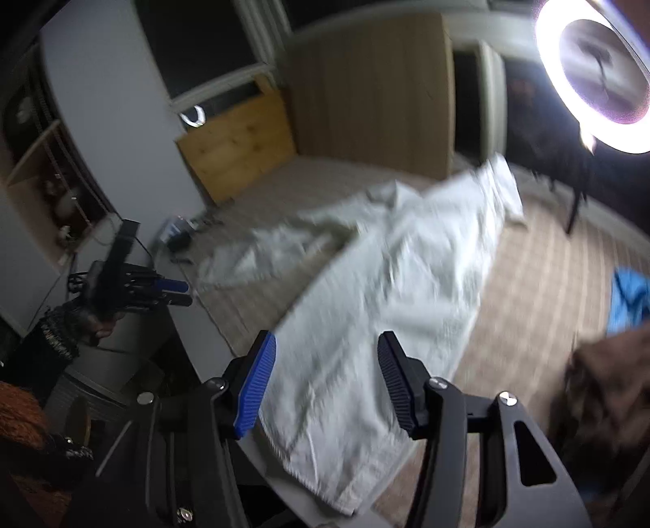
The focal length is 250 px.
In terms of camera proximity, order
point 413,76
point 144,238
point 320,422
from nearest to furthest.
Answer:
1. point 320,422
2. point 413,76
3. point 144,238

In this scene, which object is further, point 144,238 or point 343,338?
point 144,238

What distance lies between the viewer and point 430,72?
1.237 ft

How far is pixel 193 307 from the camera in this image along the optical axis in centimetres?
46.3

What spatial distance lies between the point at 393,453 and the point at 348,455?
5.0 cm

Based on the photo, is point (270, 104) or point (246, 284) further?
point (270, 104)

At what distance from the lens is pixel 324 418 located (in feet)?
0.841

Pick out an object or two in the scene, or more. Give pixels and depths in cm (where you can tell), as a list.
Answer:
- yellow wooden panel (240, 142): 66.7 cm
- tall wooden cabinet (366, 94): 53.2 cm
- blue cloth (630, 301)
- bright ring lamp (597, 73)

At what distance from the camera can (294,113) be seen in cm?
75.4

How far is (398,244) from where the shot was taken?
38.3cm

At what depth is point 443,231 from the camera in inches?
15.26

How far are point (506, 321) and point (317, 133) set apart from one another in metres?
0.771

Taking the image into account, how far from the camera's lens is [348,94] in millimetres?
566

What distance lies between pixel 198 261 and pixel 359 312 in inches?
17.13

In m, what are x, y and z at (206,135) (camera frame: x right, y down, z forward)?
(-0.344, -0.395, 0.585)

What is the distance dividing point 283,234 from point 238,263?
0.114m

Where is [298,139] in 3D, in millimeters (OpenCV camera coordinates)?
(-100, -489, 830)

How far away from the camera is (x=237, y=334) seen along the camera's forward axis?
1.279 ft
